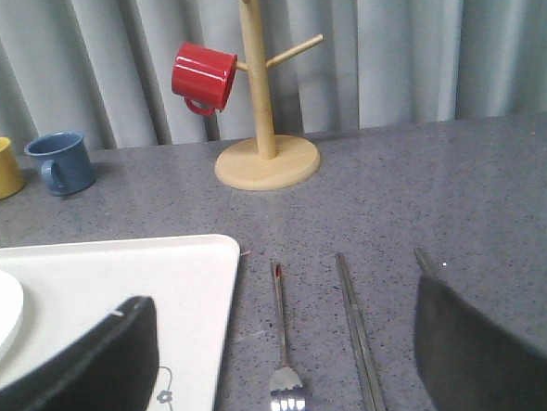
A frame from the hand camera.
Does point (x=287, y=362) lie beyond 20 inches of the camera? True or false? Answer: false
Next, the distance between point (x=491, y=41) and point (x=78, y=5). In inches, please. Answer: 23.0 inches
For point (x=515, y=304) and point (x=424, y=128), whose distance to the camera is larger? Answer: point (x=424, y=128)
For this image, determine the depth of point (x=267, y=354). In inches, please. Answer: 14.5 inches
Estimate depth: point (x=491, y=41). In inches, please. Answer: 25.7 inches
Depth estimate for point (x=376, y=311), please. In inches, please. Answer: 15.5 inches
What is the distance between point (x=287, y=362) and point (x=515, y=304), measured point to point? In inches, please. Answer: 7.7 inches
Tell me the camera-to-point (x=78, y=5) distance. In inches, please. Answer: 25.1 inches
